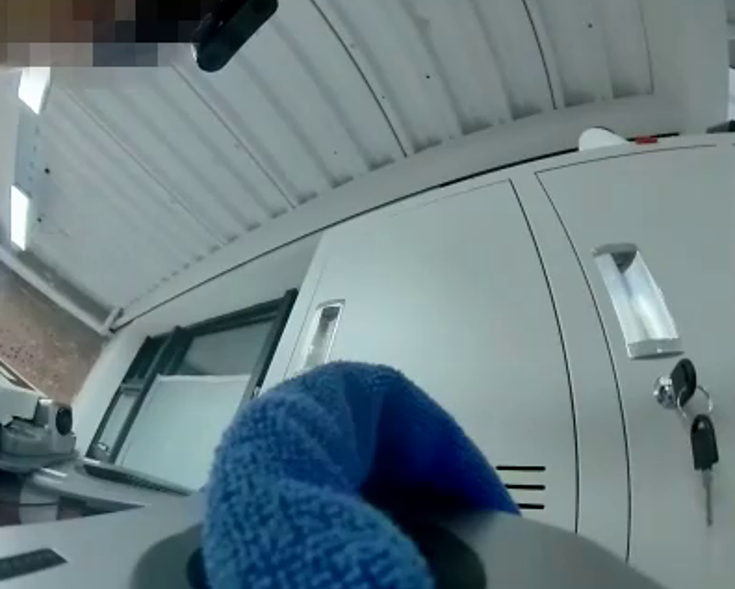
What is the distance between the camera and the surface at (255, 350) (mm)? About 1975 mm from the camera.
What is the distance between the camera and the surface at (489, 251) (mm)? About 276 mm from the camera.
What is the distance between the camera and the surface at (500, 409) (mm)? About 175 mm from the camera.
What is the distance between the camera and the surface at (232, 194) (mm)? About 1664 mm from the camera.
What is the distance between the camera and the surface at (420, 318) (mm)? About 261 mm from the camera.
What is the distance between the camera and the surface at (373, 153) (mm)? About 1399 mm from the camera.
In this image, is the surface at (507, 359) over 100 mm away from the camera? Yep
